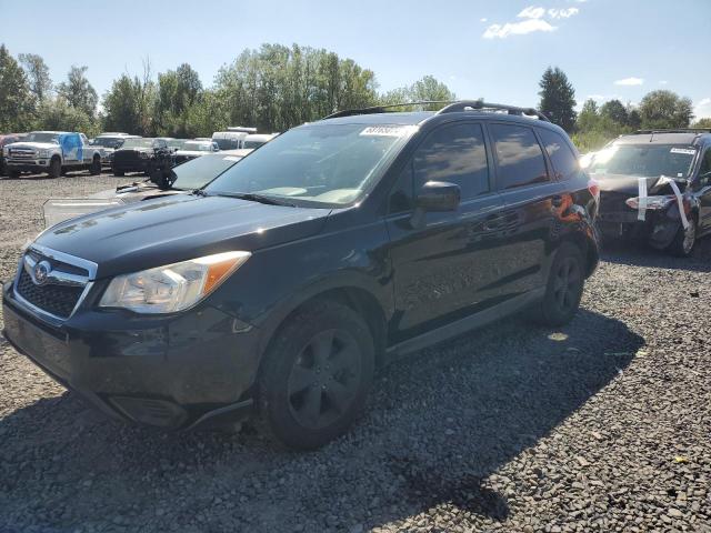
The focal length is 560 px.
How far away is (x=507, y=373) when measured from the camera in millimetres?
4004

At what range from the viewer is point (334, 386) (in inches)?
117

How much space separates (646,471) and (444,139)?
2.25 m

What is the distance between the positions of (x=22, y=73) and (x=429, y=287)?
237ft

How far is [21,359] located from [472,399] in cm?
320

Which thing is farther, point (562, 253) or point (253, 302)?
point (562, 253)

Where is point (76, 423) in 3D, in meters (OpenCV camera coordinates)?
(-1.59, 0.89, 3.18)

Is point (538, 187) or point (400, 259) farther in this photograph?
point (538, 187)

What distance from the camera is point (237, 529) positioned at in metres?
2.37

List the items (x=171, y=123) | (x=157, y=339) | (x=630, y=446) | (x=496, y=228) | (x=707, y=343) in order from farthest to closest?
(x=171, y=123) → (x=707, y=343) → (x=496, y=228) → (x=630, y=446) → (x=157, y=339)

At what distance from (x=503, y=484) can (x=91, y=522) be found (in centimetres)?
187

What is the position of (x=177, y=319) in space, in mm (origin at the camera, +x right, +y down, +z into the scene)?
(-762, 226, 2393)

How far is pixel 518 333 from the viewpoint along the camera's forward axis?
4.86 m

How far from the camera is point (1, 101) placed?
58.4 m

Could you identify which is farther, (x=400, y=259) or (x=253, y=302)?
(x=400, y=259)

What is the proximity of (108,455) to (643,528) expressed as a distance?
2559 mm

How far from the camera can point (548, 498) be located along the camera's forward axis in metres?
2.61

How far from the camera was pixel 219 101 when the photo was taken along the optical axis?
55.8m

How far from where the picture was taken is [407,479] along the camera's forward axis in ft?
8.95

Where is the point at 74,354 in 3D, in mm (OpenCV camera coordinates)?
(-1230, 387, 2453)

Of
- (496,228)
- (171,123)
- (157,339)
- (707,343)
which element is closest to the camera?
(157,339)

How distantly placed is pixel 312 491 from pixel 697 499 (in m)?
1.80

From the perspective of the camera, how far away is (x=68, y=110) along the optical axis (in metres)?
59.0
